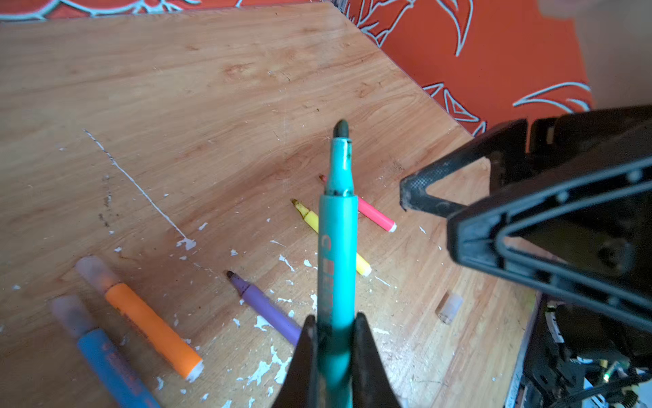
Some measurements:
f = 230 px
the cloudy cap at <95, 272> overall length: 3 cm.
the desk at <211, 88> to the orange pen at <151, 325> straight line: 29 cm.
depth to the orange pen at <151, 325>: 19 cm.
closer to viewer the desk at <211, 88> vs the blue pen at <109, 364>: The blue pen.
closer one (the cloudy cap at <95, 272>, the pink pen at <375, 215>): The cloudy cap.
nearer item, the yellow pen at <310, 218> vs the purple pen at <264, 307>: The purple pen.
